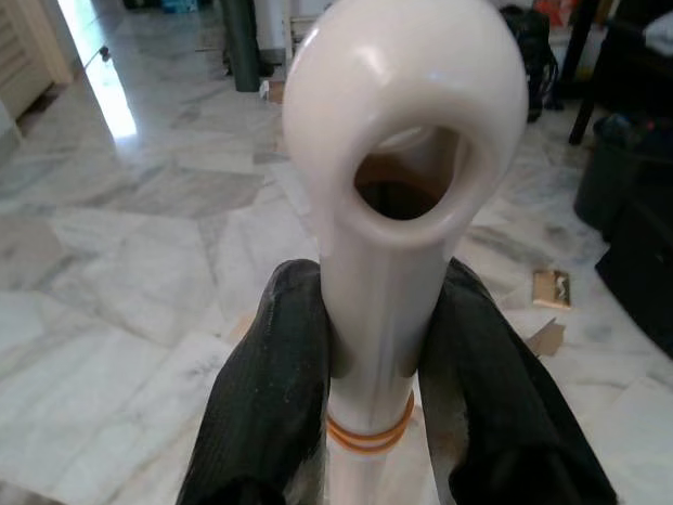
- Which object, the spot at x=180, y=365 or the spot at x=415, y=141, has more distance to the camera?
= spot at x=180, y=365
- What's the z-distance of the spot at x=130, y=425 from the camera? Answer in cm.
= 89.7
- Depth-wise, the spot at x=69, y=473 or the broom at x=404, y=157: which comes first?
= broom at x=404, y=157
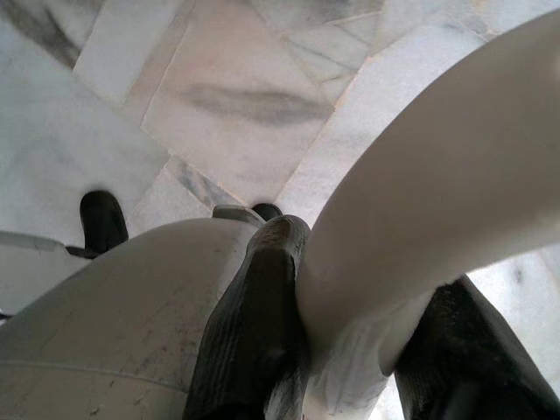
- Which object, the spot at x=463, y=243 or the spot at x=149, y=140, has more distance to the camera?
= spot at x=149, y=140
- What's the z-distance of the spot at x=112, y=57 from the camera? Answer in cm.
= 62.6
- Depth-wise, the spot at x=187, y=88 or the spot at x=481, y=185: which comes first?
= spot at x=481, y=185
